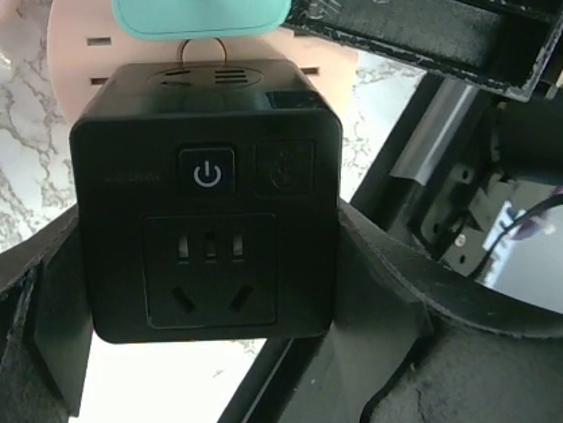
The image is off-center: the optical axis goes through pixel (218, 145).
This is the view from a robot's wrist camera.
pos of the teal charger relative to cam, x right, y up, z forward, in inches Answer: (-0.7, 1.4, 5.5)
Give three numbers, x, y, z, in inches: the position of the black cube adapter relative to the camera, with axes x right, y up, z forward. Answer: (-0.1, -0.2, 4.4)
